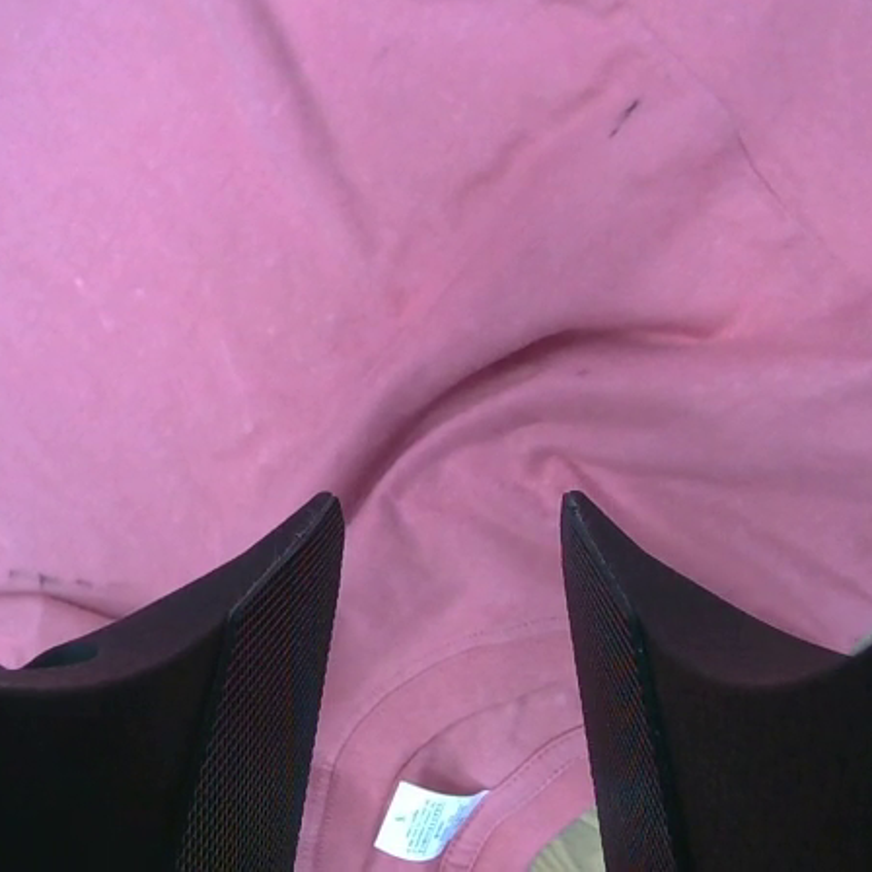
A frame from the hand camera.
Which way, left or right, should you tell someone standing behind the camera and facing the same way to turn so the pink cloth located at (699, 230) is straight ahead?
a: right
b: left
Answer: a: right
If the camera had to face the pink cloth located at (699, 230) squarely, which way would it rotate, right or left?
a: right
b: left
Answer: a: right
